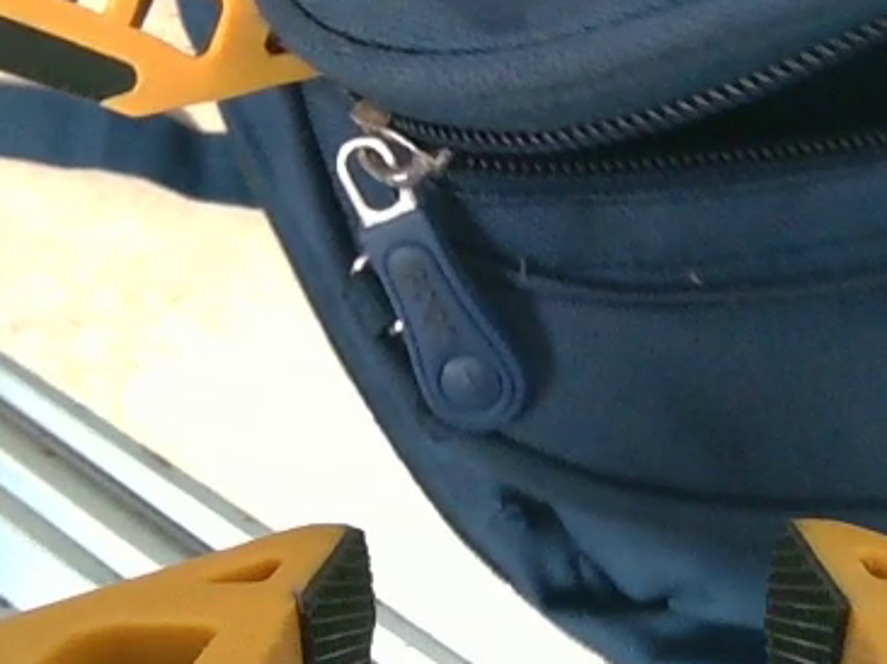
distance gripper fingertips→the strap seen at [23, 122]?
27.9cm
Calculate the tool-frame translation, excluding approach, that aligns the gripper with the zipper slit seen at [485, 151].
Left by 1.0cm; up by 3.1cm
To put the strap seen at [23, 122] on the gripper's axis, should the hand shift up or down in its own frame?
Down
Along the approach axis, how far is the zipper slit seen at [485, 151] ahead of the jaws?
3.3cm
